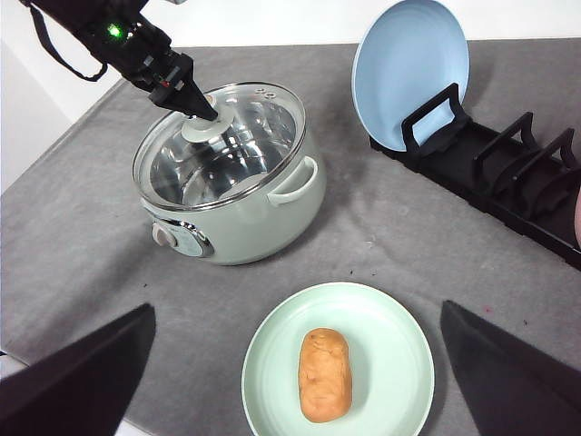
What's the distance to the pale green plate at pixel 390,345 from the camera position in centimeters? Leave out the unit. 43.9
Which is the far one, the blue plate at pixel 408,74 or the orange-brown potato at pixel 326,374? blue plate
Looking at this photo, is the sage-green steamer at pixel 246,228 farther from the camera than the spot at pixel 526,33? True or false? False
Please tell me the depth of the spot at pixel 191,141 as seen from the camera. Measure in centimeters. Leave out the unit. 50.8
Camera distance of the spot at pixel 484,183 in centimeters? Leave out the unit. 51.4
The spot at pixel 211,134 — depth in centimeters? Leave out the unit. 50.6
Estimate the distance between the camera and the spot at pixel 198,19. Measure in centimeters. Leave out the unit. 99.6
